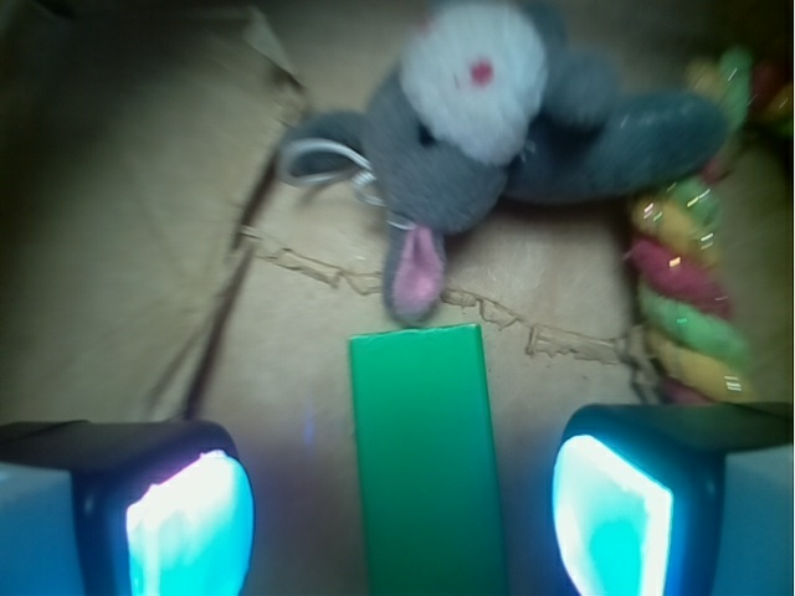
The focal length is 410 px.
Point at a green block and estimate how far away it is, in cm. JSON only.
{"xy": [429, 460], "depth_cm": 8.5}
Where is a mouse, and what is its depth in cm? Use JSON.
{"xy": [497, 126], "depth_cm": 6.8}
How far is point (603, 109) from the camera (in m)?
0.065
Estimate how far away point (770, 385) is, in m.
0.089
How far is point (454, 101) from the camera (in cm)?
6.7
